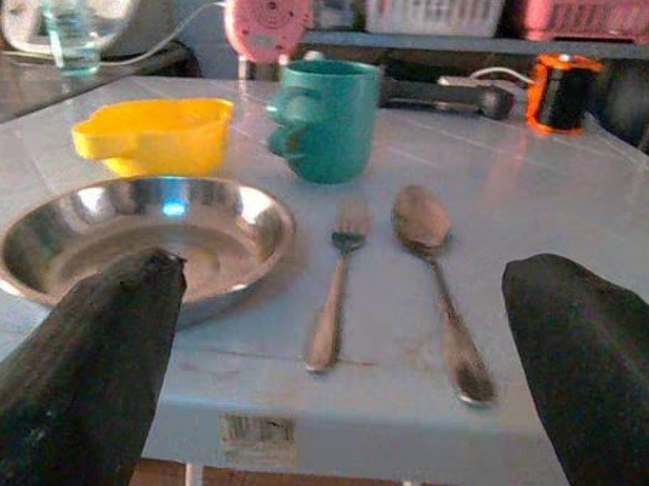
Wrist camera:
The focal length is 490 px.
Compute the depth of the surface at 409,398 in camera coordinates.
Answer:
I'd say 21.0 cm.
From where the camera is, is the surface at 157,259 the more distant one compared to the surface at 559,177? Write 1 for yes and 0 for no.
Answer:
0
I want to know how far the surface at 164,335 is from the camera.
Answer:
Somewhere near 9.0 cm.
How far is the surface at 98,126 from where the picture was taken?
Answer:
The surface at 98,126 sits about 37.3 cm away.
